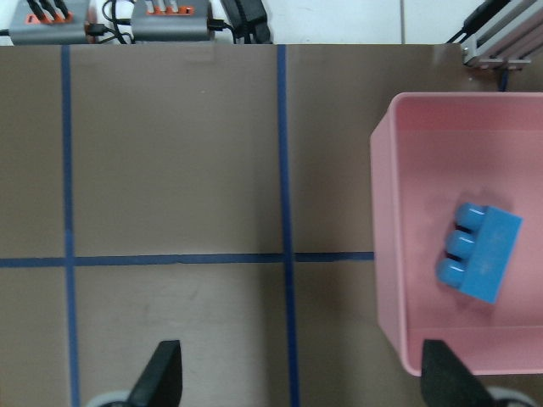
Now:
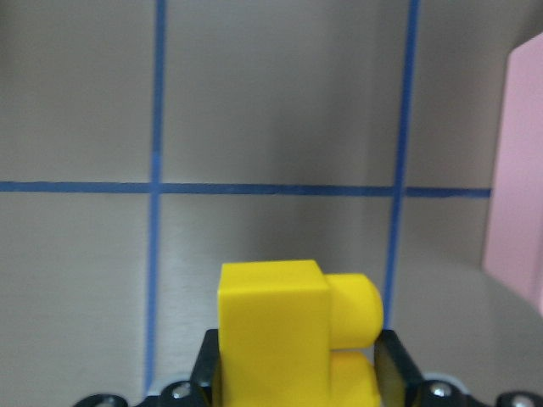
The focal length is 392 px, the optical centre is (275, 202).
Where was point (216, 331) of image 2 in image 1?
on the gripper
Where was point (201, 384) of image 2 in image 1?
on the gripper
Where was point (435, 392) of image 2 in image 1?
on the gripper
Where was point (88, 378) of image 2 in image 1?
out of view
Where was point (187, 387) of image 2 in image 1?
on the gripper
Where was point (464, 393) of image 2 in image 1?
on the gripper
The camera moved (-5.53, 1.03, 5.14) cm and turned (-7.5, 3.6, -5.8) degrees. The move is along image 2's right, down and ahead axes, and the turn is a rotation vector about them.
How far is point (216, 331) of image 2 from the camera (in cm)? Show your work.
Match in image 1: it moves with the camera, so can't triangulate
Estimated depth ≈ 14.9 cm
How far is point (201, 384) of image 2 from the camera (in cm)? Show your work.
Match in image 1: it moves with the camera, so can't triangulate
Estimated depth ≈ 11.5 cm
